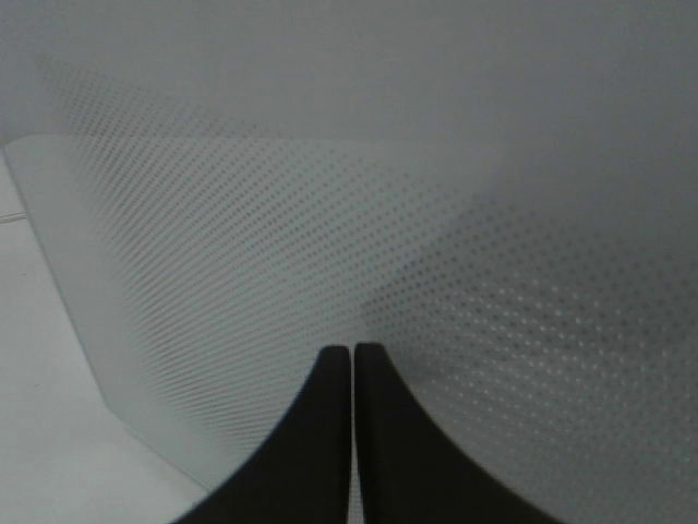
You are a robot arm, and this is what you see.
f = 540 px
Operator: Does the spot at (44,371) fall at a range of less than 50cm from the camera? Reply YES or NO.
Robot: YES
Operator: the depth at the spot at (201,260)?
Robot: 16.7cm
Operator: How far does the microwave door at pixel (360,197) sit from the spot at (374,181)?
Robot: 0.6cm
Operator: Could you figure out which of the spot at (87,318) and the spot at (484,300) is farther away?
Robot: The spot at (87,318)
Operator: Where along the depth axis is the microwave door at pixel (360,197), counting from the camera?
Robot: 12.3cm
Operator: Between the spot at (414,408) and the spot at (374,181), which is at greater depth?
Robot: The spot at (374,181)
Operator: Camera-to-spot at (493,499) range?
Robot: 6.5cm
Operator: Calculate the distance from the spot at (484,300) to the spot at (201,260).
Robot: 9.2cm
